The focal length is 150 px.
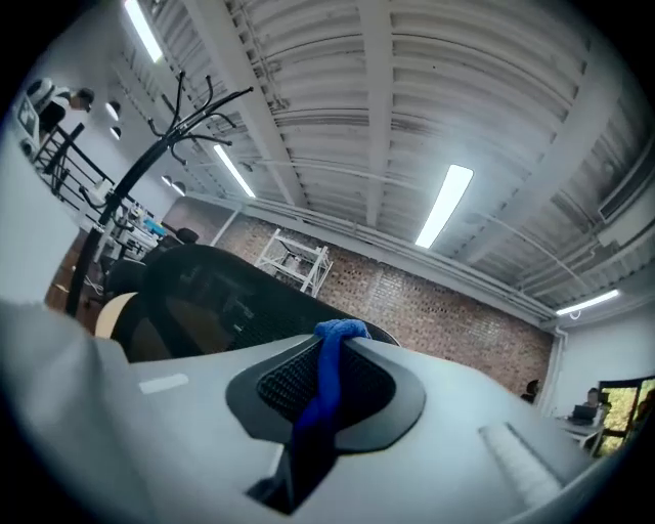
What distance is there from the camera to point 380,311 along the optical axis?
2.384m

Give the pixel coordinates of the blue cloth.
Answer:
[332, 360]

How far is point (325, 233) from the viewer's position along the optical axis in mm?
3113

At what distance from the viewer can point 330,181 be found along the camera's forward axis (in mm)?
2394

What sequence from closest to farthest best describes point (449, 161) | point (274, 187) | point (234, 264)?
point (234, 264) < point (449, 161) < point (274, 187)

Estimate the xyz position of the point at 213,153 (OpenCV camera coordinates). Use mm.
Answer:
(-2510, -2301, 2483)

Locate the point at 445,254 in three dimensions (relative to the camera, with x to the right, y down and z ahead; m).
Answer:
(2.114, -0.085, 2.421)

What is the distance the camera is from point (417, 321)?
218.8 cm

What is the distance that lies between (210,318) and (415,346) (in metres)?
2.729

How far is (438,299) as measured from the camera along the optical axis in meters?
2.242

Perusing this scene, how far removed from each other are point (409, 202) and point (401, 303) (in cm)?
158.9

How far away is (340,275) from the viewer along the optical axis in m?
2.761

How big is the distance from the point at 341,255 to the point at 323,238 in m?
0.499

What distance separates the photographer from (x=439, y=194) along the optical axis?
1.106m

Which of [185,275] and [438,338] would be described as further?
[438,338]

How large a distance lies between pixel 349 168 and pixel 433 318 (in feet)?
8.720

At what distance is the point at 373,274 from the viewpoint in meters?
2.655
